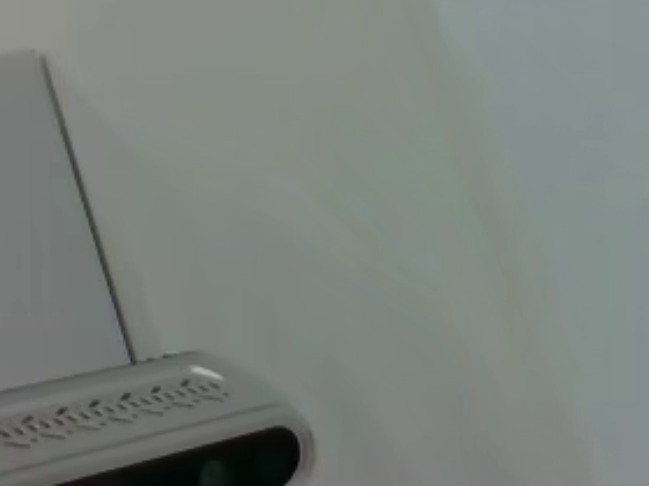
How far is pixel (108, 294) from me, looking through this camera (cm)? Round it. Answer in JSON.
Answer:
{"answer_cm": 143}
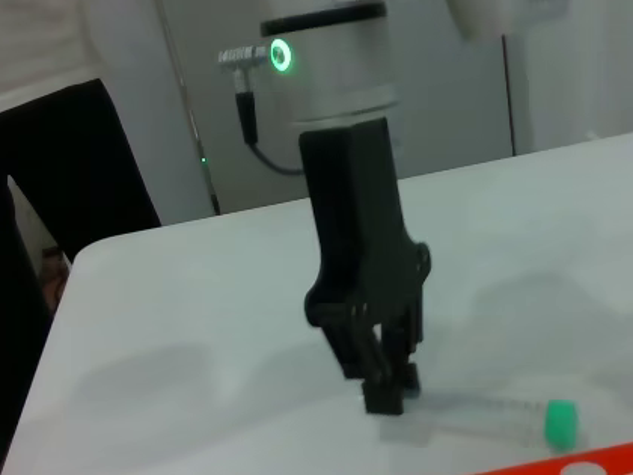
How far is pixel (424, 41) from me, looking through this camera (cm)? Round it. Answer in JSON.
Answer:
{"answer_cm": 174}
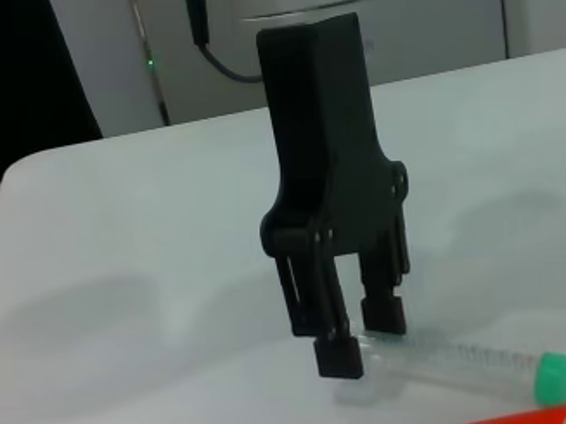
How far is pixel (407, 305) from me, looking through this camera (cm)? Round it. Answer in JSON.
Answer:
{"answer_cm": 52}
